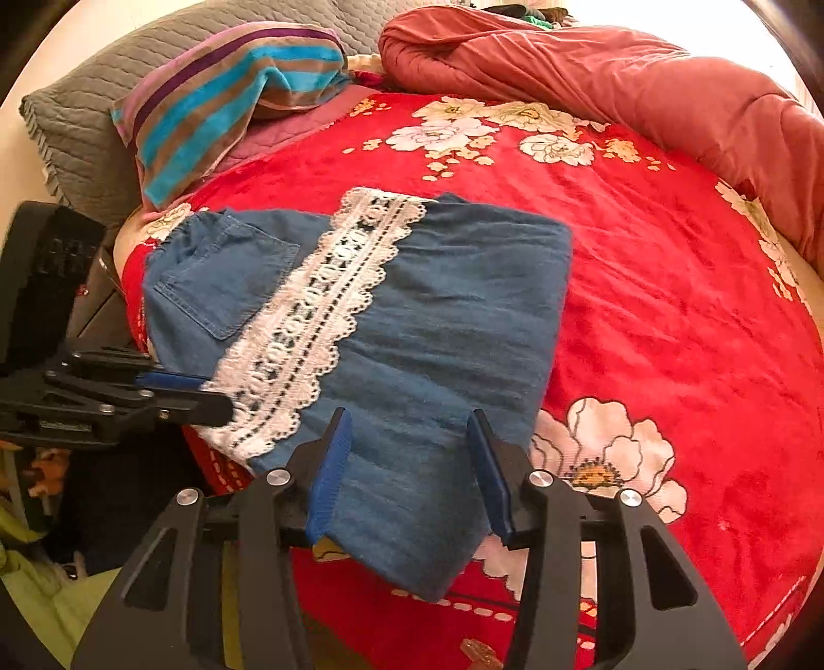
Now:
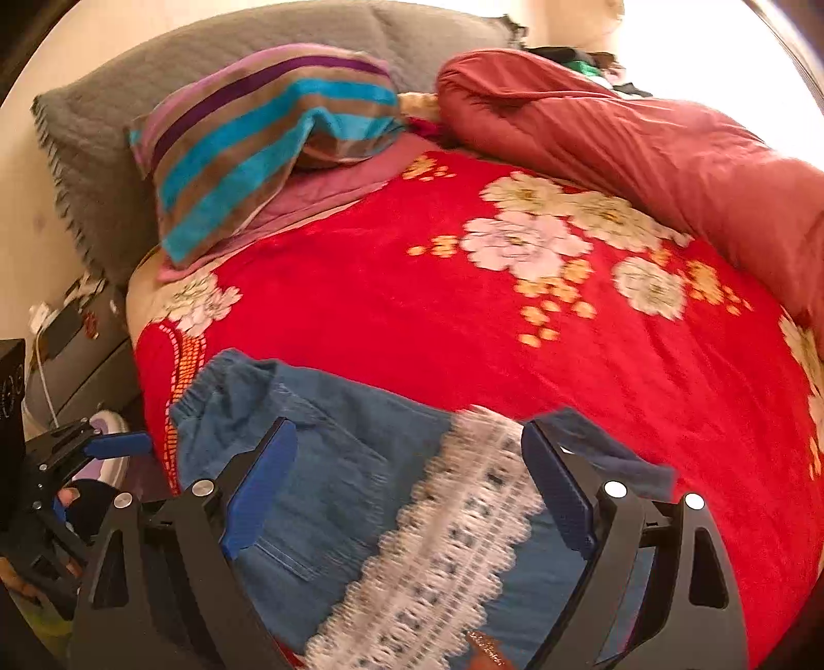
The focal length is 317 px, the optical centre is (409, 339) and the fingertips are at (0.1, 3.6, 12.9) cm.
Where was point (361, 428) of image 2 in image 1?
[282, 230]
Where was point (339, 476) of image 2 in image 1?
[263, 263]
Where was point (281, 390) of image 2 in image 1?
[228, 218]
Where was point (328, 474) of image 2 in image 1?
[255, 265]
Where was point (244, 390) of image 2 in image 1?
[202, 229]
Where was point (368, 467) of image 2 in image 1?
[285, 253]
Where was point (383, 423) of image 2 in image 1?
[298, 225]
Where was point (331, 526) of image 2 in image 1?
[251, 296]
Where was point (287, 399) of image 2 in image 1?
[231, 223]
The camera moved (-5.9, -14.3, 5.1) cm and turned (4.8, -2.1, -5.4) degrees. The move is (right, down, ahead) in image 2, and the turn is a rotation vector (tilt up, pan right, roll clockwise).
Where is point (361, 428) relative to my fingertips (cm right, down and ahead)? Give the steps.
In image 1: (282, 230)
Lens distortion: too large to triangulate
Depth by eye ≈ 21.0 cm
Right of the camera ≈ -3.3 cm
Down from the camera ≈ 6.1 cm
From the fingertips = (right, down, depth) − fingertips = (-3.3, 6.1, 21.0) − (0.1, 3.6, 12.9) = (-3.4, 2.5, 8.1) cm
Between the fingers? no
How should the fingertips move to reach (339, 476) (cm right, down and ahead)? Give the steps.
In image 1: (263, 263)
Lens distortion: too large to triangulate
Depth by eye ≈ 19.2 cm
Right of the camera ≈ -4.6 cm
Down from the camera ≈ 9.0 cm
From the fingertips = (right, down, depth) − fingertips = (-4.6, 9.0, 19.2) − (0.1, 3.6, 12.9) = (-4.7, 5.4, 6.3) cm
Between the fingers? no
